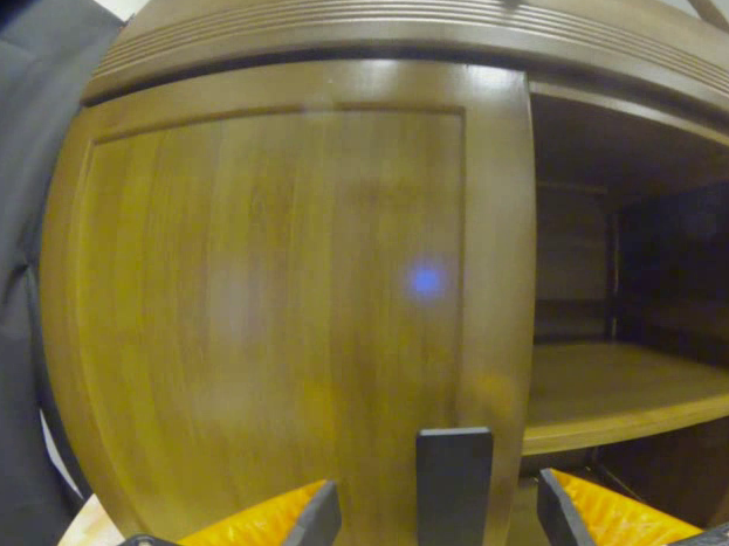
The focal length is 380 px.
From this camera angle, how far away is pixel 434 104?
164 millimetres

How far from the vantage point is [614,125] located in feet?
0.679

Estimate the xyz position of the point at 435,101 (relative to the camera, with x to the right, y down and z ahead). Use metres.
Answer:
(0.031, -0.097, 0.165)

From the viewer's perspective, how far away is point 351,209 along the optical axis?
165 millimetres

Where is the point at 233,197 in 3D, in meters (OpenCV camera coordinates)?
(-0.064, -0.042, 0.169)

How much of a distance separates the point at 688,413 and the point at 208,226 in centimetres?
32.6

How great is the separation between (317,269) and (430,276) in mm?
50

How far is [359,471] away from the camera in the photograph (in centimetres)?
16.5

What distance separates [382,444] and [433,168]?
0.151m

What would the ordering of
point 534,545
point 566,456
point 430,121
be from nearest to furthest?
point 430,121
point 534,545
point 566,456

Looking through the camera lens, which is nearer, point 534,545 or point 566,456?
point 534,545

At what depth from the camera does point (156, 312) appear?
17.0cm

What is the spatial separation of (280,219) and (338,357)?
76 mm

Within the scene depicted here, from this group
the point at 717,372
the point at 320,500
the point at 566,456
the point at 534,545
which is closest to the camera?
the point at 320,500

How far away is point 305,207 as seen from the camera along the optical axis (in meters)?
0.168

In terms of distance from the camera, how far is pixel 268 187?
0.169m

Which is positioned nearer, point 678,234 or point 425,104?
point 425,104

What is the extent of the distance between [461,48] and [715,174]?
314 mm

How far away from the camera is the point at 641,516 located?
0.228 ft

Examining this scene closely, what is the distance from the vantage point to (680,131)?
0.176m

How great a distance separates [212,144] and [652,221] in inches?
21.64

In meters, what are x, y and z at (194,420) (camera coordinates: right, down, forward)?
(-0.093, 0.084, 0.169)

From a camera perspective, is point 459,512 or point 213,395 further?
point 213,395
